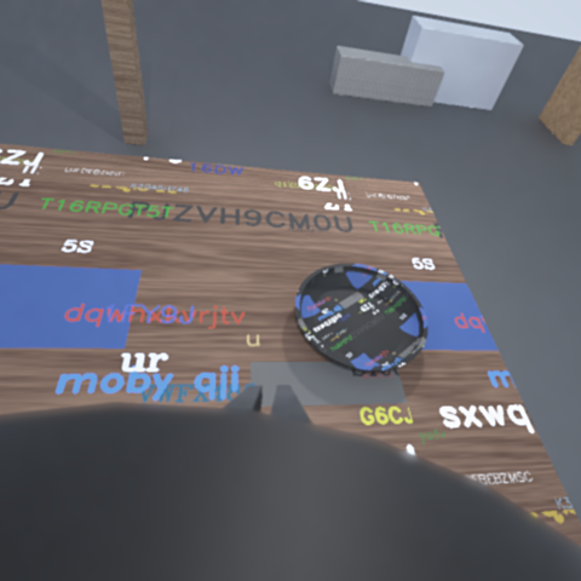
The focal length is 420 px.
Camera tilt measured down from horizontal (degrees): 47
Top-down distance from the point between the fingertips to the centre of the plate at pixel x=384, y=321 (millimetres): 232
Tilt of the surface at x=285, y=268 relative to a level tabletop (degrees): 0
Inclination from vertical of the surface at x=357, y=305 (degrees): 90
